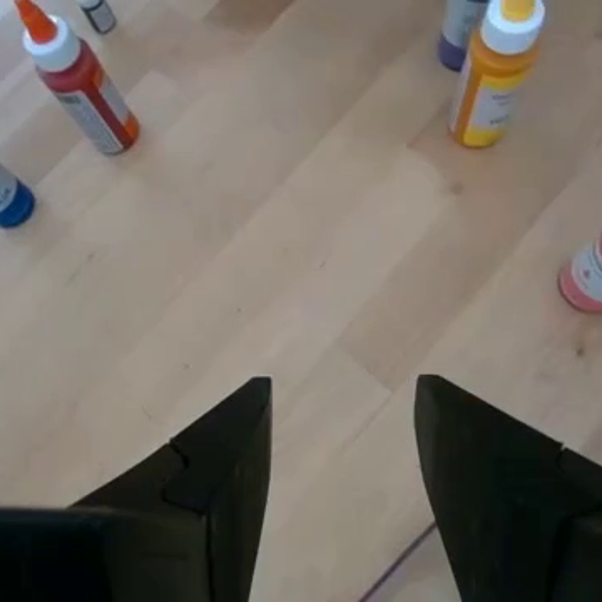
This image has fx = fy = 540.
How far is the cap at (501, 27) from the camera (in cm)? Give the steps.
Real size ≈ 2.8 cm
Opposite edges: (480, 27), (540, 27)
Size in the image = 540 − 480 = 60 px
Distance = focal length × real size ÷ size in the image = 540 × 2.8 ÷ 60 = 25.2 cm
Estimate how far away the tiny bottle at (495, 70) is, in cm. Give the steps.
Real size ≈ 3.1 cm
Opposite edges: (466, 62), (523, 79)
Size in the image = √((523 − 466)² + (79 − 62)²) = 59 px
Distance = focal length × real size ÷ size in the image = 540 × 3.1 ÷ 59 = 28.4 cm
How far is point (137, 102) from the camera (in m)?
0.391
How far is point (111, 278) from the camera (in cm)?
35.4
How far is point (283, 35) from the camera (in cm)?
39.0
